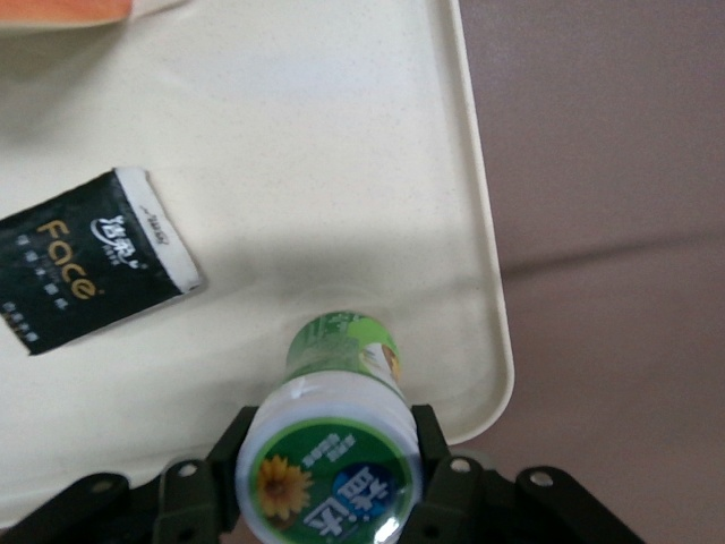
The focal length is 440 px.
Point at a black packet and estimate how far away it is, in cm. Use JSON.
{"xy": [85, 264], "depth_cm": 16.7}
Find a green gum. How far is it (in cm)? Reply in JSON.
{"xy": [331, 455], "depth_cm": 12.2}
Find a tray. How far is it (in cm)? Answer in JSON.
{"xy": [341, 149], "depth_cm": 18.4}
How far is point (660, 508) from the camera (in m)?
0.23
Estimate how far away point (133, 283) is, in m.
0.17
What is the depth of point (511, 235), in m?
0.20
